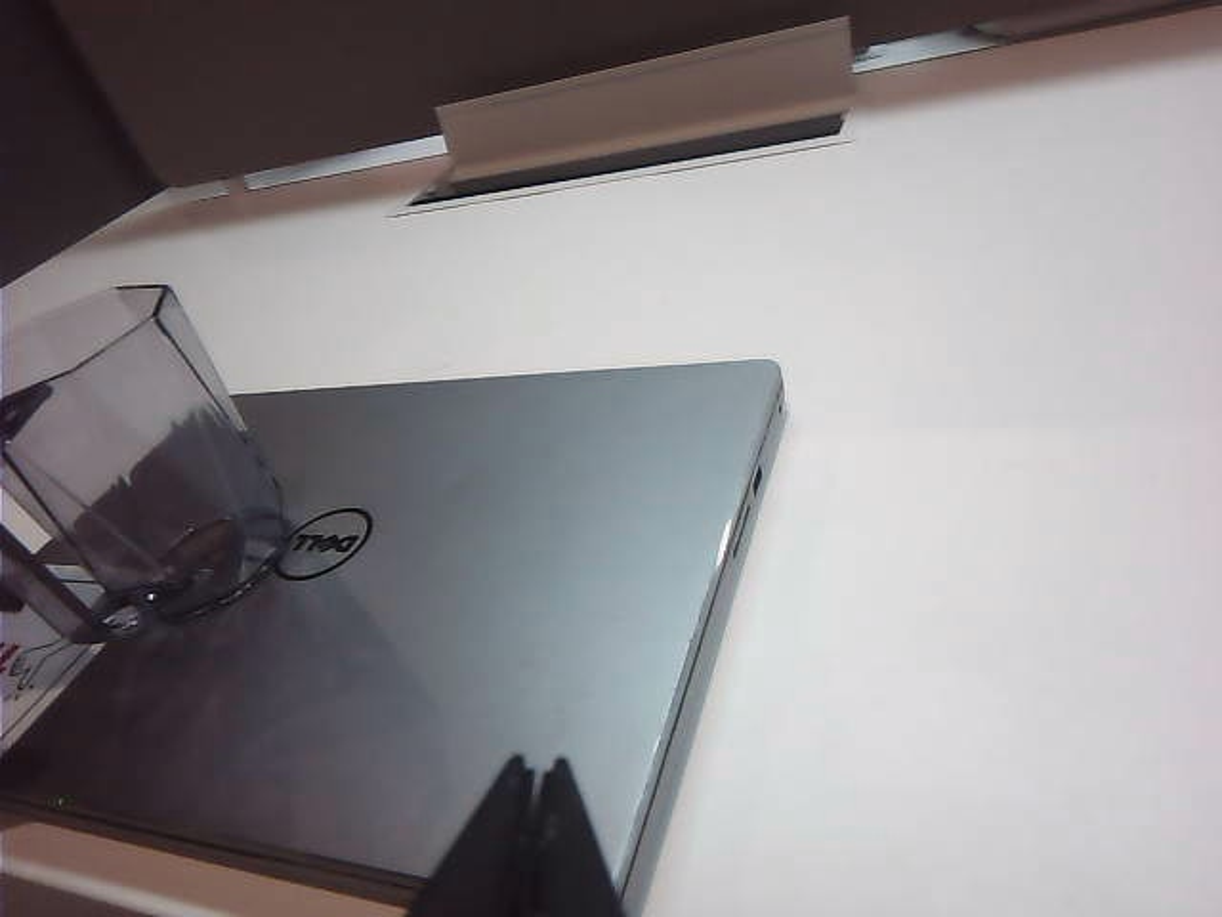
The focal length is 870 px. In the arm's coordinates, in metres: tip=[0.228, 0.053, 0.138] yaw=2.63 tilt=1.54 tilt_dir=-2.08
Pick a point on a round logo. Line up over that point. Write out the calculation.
Round logo: at (327, 545)
Spot straight below the gripper: below the picture
Gap right in the picture ≈ -0.137 m
Gap up in the picture ≈ 0.199 m
Picture right, in the arm's axes = (cos(yaw), sin(yaw)) = (cos(2.63), sin(2.63)) = (-0.872, 0.490)
Picture up, in the arm's axes = (-sin(yaw), cos(yaw)) = (-0.490, -0.872)
Move = gap right · picture right + gap up · picture up = -0.137 · (-0.872, 0.490) + 0.199 · (-0.490, -0.872) = (0.022, -0.241) m
New position = tip + move = (0.228, 0.053) + (0.022, -0.241) = (0.250, -0.188) m
Distance to move = √(0.022² + (-0.241)²) = 0.242 m
Lined up before moving (within 0.02 m)? 0.242 ≥ 0.02, so no
